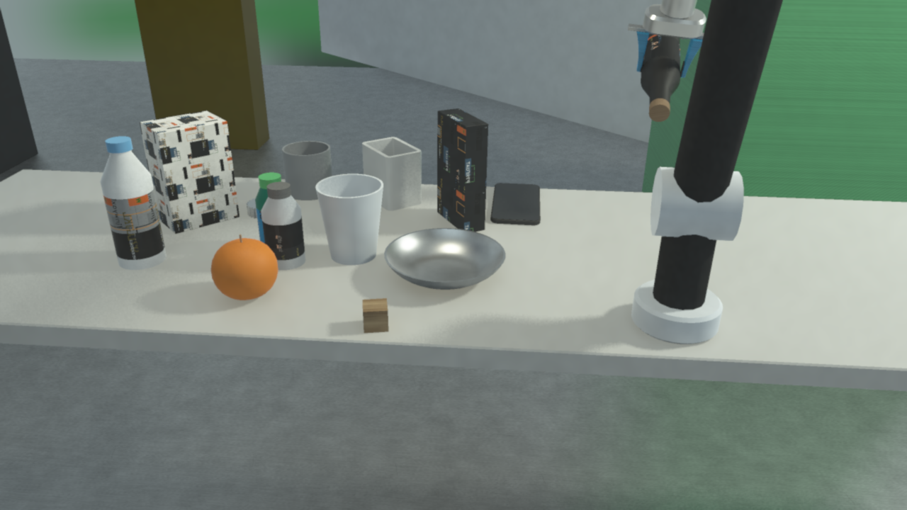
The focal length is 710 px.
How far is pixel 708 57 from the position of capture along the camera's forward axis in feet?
2.13

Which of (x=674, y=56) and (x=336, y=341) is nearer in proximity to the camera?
(x=336, y=341)

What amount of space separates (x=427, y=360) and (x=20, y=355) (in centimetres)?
165.4

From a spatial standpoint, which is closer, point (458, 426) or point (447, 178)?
point (447, 178)

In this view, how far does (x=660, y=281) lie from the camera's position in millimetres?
814

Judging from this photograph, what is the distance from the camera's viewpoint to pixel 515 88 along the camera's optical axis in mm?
4385

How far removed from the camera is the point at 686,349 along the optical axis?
0.80 metres

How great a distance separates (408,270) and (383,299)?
118mm

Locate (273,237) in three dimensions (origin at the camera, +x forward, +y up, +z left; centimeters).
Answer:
(93.9, 2.3, 23.8)

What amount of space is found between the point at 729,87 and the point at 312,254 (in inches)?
23.24

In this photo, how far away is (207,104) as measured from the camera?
3504mm

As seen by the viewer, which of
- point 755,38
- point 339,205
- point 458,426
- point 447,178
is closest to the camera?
point 755,38

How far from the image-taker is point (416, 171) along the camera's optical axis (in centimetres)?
114.2

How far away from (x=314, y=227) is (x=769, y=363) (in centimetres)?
65.4

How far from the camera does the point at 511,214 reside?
1.11m

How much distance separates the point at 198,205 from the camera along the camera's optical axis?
1065mm

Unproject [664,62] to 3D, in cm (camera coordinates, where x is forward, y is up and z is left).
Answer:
(110.0, 29.7, -32.6)

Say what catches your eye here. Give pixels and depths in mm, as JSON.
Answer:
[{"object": "bowl", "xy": [444, 258], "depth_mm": 988}, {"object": "bottle", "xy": [131, 207], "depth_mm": 918}]
